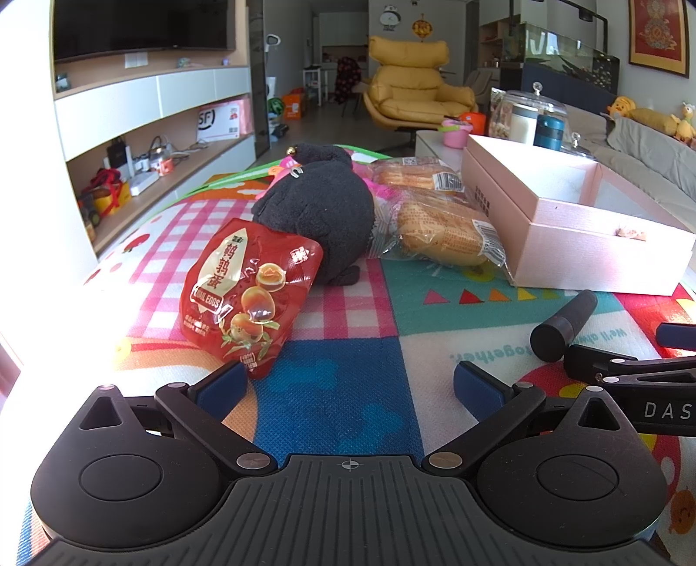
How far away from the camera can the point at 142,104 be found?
3.018ft

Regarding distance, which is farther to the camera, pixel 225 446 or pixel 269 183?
pixel 269 183

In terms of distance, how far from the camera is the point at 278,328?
0.16m

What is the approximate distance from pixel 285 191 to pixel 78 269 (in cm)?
94.6

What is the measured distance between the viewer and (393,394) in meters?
0.15

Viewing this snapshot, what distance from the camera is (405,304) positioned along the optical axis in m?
0.20

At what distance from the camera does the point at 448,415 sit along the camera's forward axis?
136 millimetres

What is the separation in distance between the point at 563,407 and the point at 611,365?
0.201 ft

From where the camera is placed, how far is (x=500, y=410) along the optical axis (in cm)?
7.7

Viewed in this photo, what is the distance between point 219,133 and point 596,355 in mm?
2299

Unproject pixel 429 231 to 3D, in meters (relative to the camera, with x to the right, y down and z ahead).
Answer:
(0.051, -0.034, 0.199)

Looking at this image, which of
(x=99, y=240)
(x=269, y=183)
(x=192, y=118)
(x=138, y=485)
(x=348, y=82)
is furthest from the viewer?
(x=348, y=82)

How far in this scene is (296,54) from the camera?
4.08 meters

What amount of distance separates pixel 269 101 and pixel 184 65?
1346 millimetres

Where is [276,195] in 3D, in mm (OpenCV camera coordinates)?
(-41, -52, 178)

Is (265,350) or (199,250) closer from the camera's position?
(265,350)

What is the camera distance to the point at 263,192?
333 mm

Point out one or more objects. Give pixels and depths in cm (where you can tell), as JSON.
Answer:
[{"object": "TV", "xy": [139, 25]}, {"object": "black plush toy", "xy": [322, 213], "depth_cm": 17.3}, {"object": "yellow armchair", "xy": [413, 86], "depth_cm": 210.4}, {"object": "red quail-egg packet", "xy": [247, 296], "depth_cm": 15.8}]
